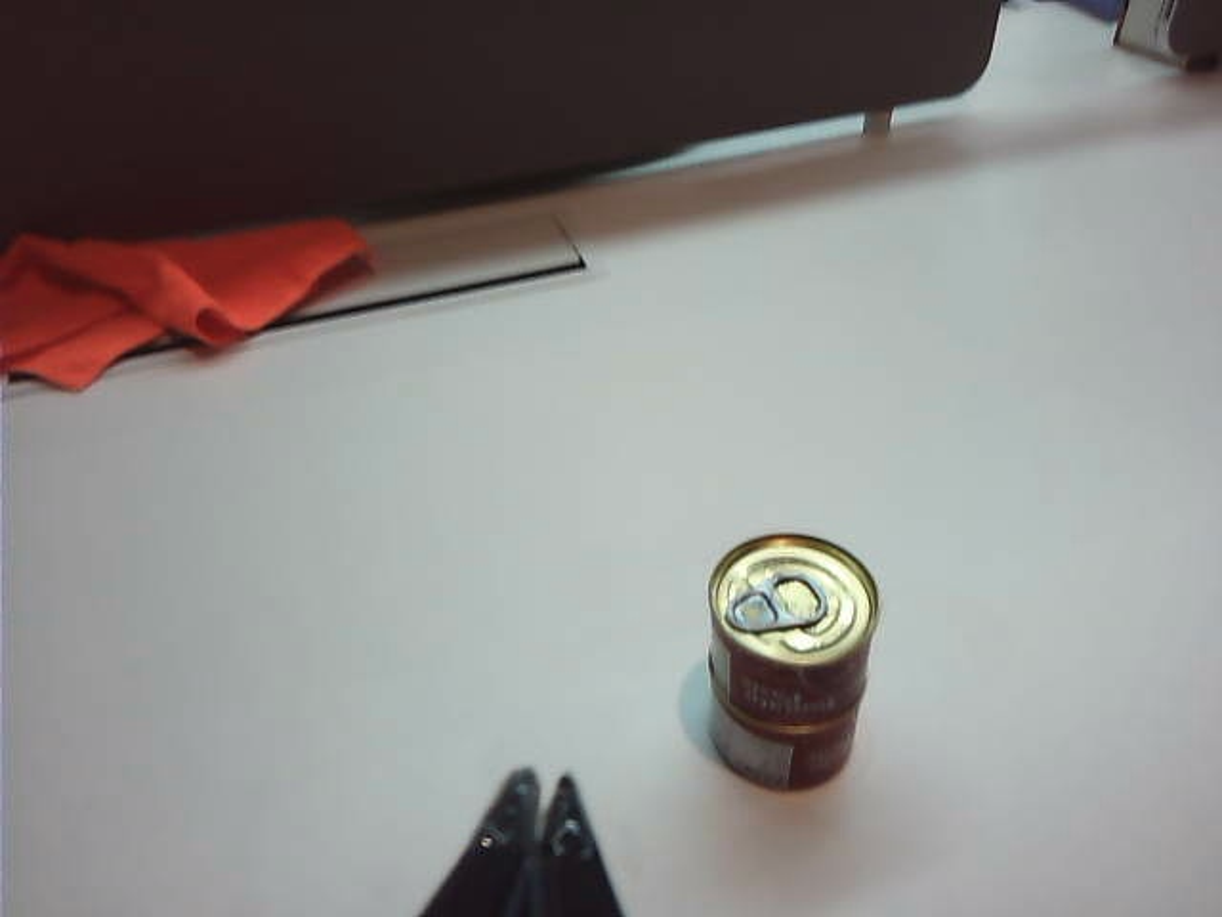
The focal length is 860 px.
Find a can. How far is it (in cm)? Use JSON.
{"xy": [791, 597], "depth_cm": 28.2}
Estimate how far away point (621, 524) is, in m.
0.415
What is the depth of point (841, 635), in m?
0.268
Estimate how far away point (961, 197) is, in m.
0.679
